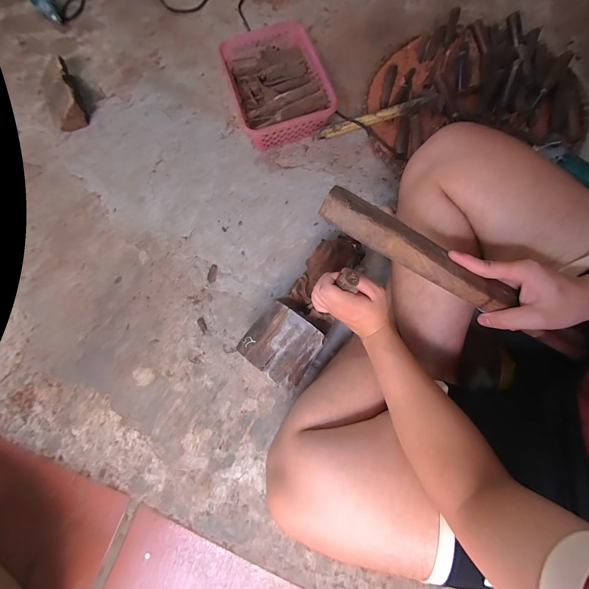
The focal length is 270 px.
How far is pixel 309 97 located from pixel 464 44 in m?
0.424

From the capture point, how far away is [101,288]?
617mm

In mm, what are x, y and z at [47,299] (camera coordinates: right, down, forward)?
(-576, 11, 623)

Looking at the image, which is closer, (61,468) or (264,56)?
(61,468)

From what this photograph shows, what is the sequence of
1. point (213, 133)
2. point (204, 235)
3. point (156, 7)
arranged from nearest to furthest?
point (204, 235), point (213, 133), point (156, 7)

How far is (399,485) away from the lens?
32.1 centimetres

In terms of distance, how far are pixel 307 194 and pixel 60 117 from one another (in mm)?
652

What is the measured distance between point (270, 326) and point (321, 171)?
42.2 cm

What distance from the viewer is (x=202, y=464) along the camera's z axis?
533 millimetres

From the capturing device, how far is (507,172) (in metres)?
0.350

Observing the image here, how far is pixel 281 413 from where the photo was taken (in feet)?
1.769

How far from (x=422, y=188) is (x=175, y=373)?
57.9 centimetres

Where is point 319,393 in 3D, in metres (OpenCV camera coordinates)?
(0.038, 0.153, 0.415)

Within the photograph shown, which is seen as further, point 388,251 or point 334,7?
point 334,7

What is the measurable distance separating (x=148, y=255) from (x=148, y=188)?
0.574ft

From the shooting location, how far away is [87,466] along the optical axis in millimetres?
552

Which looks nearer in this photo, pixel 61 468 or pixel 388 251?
pixel 388 251

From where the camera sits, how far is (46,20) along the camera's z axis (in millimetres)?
738

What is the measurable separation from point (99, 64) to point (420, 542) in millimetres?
1220

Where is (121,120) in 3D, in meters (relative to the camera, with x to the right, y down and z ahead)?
(-0.457, -0.461, 0.709)

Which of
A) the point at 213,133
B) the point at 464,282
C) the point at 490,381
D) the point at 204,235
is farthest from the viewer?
the point at 213,133

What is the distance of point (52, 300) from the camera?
622 millimetres

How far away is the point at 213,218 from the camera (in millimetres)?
638
